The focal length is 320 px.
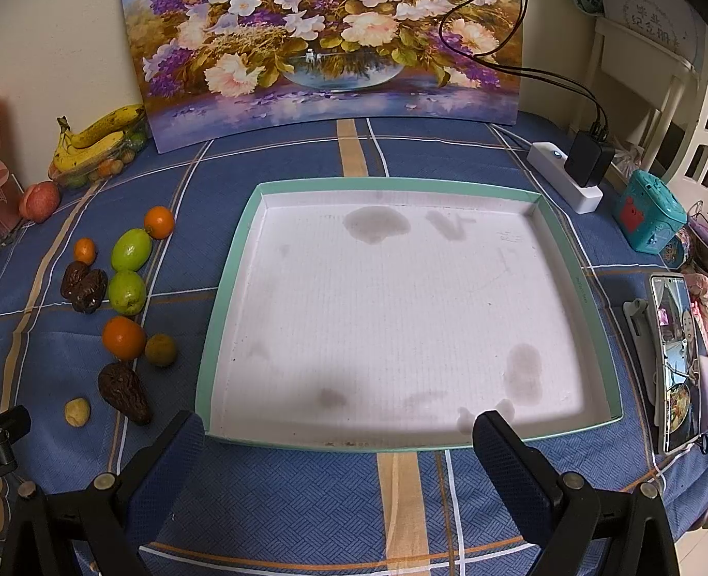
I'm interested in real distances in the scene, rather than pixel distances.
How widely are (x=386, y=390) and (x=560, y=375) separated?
5.45 inches

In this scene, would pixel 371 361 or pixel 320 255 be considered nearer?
pixel 371 361

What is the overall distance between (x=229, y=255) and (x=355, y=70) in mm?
332

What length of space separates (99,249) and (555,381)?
483 mm

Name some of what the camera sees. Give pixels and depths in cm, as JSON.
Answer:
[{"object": "teal-edged tray", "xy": [227, 298], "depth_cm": 22.3}]

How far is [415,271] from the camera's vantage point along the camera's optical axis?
0.836 ft

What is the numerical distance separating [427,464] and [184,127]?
1.722 feet

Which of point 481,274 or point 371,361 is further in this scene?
point 481,274

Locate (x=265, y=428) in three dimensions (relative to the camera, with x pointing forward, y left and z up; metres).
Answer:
(0.185, 0.057, -0.090)

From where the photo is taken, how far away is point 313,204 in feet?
0.994

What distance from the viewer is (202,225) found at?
298 mm

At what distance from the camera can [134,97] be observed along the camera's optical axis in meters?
0.398

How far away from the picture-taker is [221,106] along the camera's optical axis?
1.268 feet

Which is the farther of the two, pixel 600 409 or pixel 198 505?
pixel 600 409

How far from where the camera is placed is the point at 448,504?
6.05 inches

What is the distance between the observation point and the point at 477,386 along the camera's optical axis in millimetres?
199

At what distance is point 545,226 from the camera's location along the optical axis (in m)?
0.274

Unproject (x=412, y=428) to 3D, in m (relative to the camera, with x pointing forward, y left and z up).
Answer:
(0.185, -0.038, -0.088)
